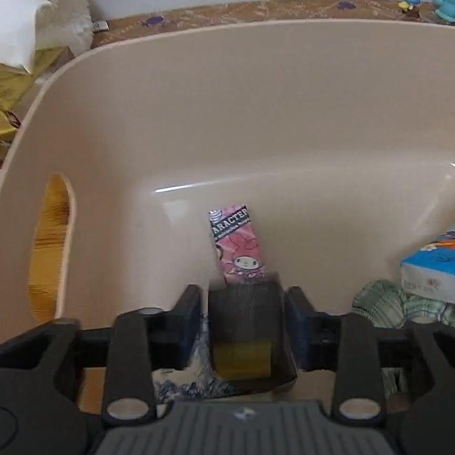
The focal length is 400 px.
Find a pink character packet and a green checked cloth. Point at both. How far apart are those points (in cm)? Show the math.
Pink character packet: at (238, 243), depth ≈ 22.9 cm
Green checked cloth: at (402, 309), depth ≈ 19.6 cm
Gap in the image plane ≈ 9.5 cm
Depth gap = 22.9 - 19.6 = 3.3 cm
Total distance = sqrt(gap in the image plane^2 + depth gap^2) = sqrt(9.5^2 + 3.3^2) = 10.1 cm
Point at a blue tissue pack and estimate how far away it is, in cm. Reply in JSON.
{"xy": [449, 272], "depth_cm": 18.0}
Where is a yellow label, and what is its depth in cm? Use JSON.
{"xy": [243, 360], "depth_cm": 13.1}
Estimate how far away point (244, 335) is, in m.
0.131
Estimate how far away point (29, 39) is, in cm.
26.9
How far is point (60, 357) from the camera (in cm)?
7.5
